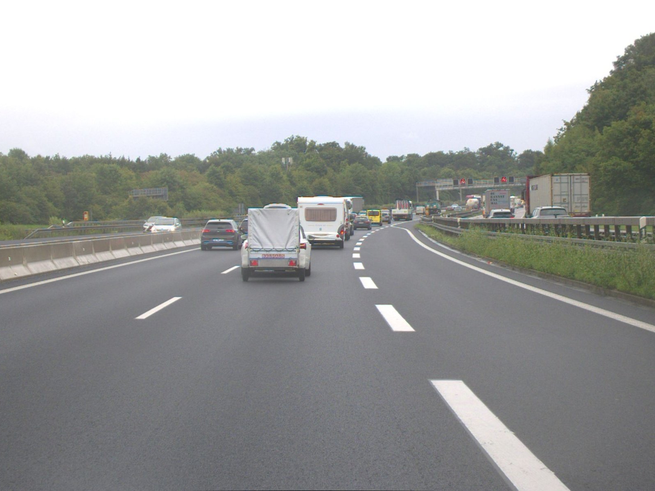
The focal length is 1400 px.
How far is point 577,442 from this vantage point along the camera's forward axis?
9.75 meters

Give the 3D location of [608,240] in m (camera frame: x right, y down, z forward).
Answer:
(6.81, -0.12, 34.13)

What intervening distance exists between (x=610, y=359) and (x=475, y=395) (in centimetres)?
367

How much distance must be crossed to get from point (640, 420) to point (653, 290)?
16278 mm

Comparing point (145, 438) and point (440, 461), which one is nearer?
point (440, 461)

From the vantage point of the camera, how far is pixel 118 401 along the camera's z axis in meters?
11.9

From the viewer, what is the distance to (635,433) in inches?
401

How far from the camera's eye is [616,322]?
21.4 metres

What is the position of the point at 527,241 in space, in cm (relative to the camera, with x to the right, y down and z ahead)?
(660, -13, 4639)

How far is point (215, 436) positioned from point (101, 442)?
2.63 ft

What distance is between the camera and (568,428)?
10579mm

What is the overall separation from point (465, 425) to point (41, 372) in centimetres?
529

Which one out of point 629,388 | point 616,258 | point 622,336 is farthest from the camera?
point 616,258

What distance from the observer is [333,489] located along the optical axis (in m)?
7.98

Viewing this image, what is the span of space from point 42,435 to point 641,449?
418 cm

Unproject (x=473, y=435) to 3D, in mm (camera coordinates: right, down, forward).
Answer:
(1047, 1360, 10115)

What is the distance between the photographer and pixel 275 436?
393 inches

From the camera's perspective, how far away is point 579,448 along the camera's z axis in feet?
31.4

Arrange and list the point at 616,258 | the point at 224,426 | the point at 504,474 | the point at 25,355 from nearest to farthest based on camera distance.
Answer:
the point at 504,474
the point at 224,426
the point at 25,355
the point at 616,258

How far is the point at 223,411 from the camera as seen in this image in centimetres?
1117

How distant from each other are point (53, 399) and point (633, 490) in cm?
555

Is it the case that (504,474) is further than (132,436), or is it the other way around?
(132,436)
